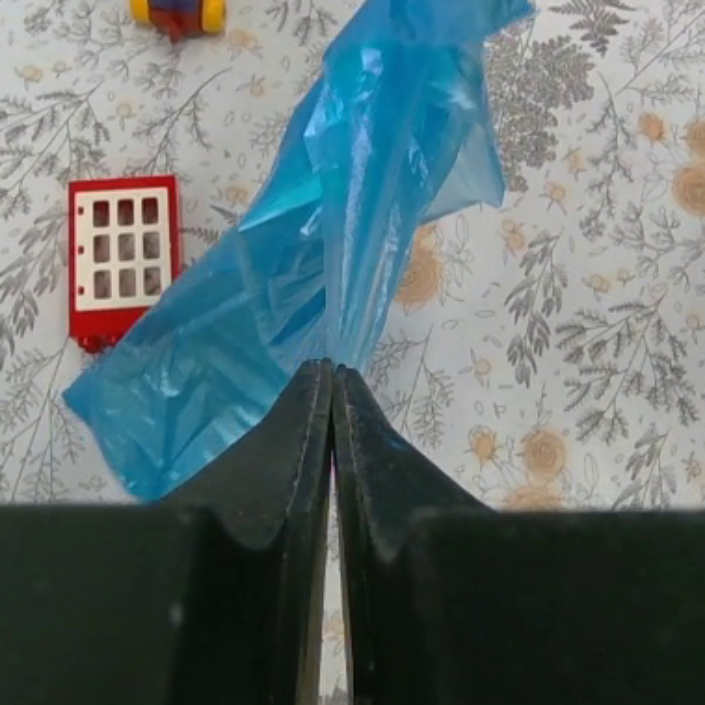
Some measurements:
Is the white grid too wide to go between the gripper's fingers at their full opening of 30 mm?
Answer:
Yes.
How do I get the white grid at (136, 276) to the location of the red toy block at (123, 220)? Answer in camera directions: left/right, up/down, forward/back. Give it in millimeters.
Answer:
Left 12 mm, up 34 mm, forward 13 mm.
